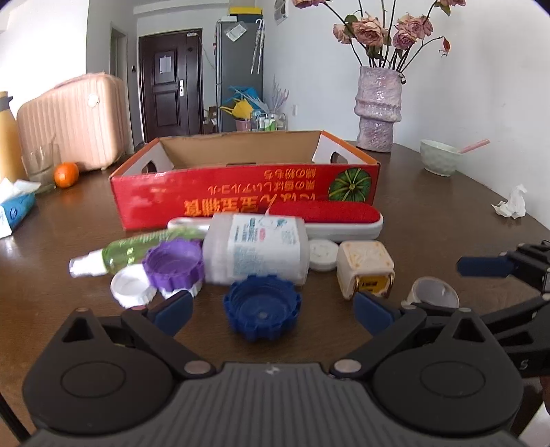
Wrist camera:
- For this image, is the camera closer to the spot at pixel column 255, row 21 or not, when compared with the spot at pixel column 434, row 103?
- Nope
- Find the brown table. Give the pixel, then the depth in cm.
- column 430, row 213, 34cm
- Where in the image do you see a blue cap, and how far from the camera (in cm)?
- column 263, row 306, 18cm
